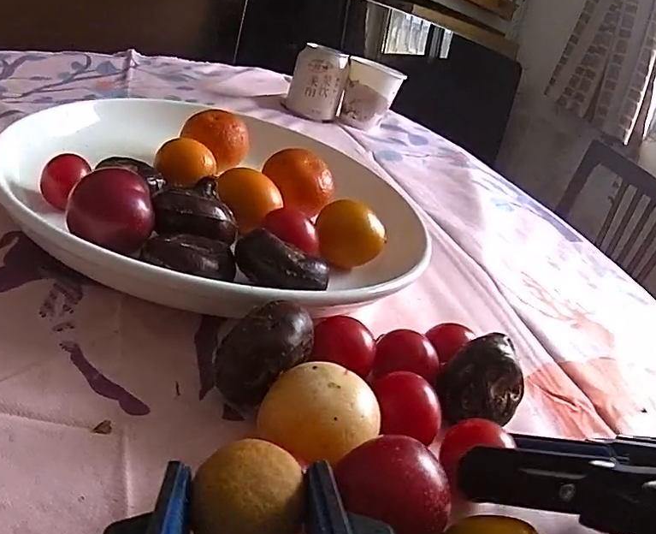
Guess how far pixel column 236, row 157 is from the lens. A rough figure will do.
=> The camera is 34 centimeters from pixel column 236, row 157.
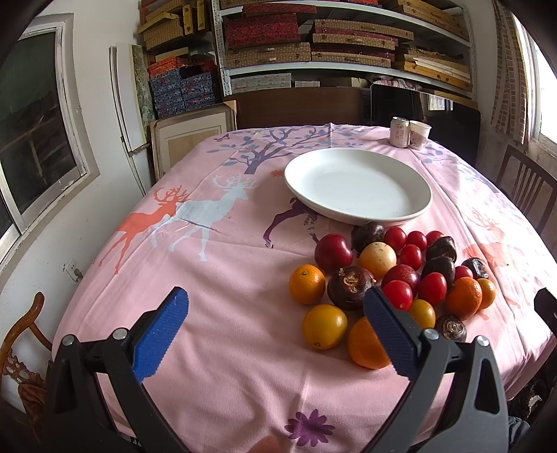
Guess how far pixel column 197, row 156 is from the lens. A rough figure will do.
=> The camera is 57 centimeters from pixel column 197, row 156.
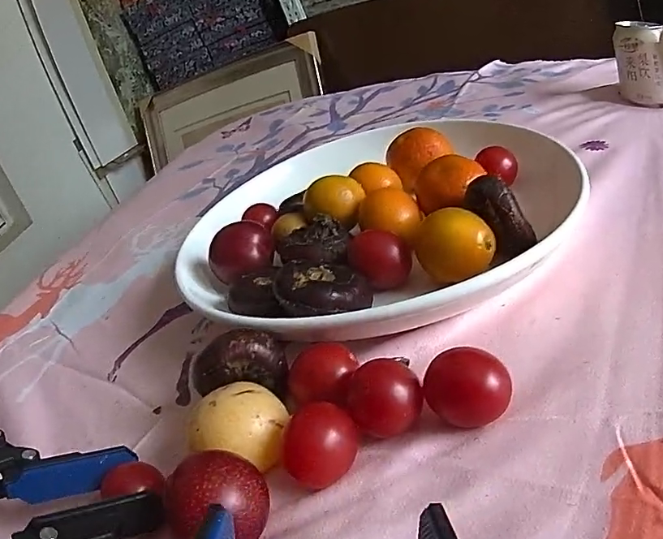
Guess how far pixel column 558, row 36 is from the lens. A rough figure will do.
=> The camera is 108 centimeters from pixel column 558, row 36.
